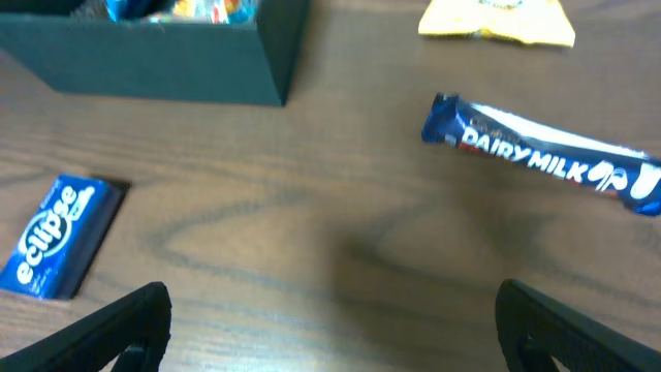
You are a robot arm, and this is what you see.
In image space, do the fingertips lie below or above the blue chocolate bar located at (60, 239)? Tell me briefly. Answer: In the image, the fingertips are below the blue chocolate bar located at (60, 239).
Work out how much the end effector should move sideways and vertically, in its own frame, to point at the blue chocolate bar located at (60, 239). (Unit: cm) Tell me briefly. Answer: The gripper should go 16.6 cm left and 4.5 cm down.
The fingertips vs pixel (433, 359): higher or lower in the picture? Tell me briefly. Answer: The fingertips are higher in the picture.
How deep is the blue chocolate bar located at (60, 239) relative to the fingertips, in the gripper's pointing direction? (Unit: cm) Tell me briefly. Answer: 9.9 cm more.
